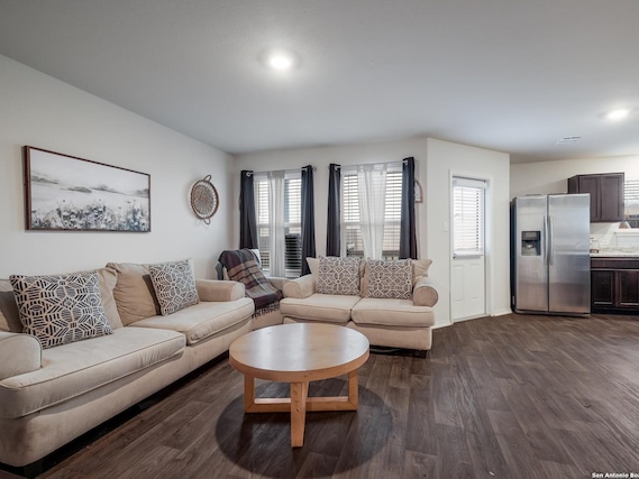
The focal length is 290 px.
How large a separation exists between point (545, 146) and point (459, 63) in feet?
9.71

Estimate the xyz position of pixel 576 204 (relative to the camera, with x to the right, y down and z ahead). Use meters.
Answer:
(3.77, -0.51, 4.19)

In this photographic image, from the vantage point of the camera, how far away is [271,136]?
386 cm

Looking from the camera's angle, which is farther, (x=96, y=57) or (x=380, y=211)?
(x=380, y=211)

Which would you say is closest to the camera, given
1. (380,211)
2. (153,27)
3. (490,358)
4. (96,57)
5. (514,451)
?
(514,451)

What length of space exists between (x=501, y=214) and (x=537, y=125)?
1423 mm

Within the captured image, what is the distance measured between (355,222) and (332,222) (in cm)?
33

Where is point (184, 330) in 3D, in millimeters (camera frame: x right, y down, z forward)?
(-1074, 728, 2400)

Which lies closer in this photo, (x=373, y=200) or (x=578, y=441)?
(x=578, y=441)

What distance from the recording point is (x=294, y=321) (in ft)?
10.9

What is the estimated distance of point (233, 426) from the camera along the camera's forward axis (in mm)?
1866

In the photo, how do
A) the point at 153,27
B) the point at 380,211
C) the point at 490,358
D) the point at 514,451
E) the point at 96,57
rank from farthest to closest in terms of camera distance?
the point at 380,211 > the point at 490,358 > the point at 96,57 > the point at 153,27 > the point at 514,451

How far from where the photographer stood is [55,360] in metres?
1.69

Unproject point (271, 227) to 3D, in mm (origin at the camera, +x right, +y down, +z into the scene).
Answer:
(-736, -193, 4579)

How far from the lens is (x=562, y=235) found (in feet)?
13.9

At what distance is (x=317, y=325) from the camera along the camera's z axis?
243cm

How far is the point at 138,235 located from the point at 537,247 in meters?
5.38

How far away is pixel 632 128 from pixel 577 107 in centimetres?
131

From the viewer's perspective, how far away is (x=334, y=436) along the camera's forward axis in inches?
68.4

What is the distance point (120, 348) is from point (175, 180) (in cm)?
233

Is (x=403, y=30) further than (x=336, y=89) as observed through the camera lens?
No

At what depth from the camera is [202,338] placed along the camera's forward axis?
251 cm

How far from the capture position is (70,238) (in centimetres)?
259
